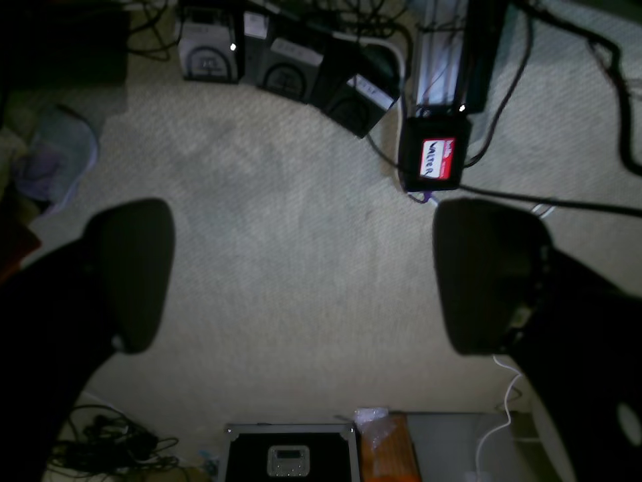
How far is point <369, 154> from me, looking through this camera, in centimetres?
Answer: around 75.4 cm
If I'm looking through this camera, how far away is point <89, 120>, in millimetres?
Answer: around 682 mm
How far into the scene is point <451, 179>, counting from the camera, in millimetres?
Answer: around 675 mm
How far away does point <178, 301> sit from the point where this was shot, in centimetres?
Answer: around 101.9 cm
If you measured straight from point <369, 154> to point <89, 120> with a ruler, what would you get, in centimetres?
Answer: around 54.9 cm
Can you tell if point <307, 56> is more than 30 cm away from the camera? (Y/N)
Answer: Y
